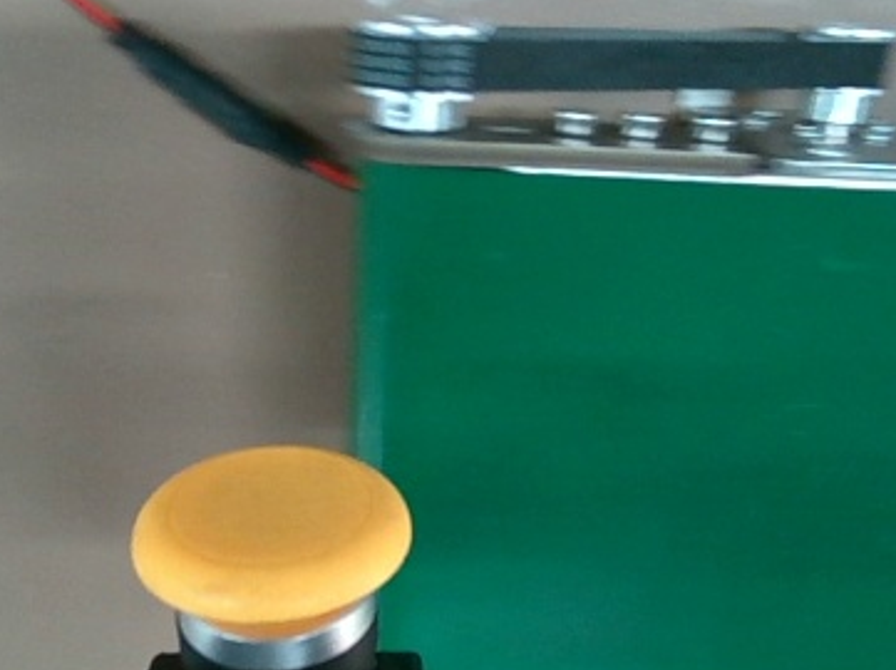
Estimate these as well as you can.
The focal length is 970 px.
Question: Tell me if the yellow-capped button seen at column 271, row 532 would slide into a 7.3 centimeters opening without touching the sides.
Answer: yes

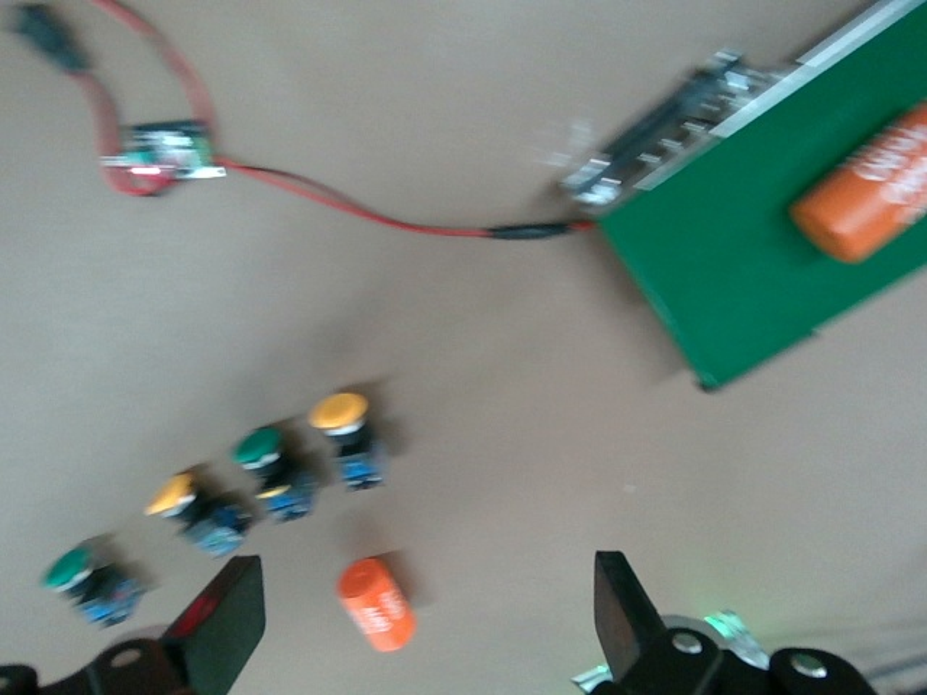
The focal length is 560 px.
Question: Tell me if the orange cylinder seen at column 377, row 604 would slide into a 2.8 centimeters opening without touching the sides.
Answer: no

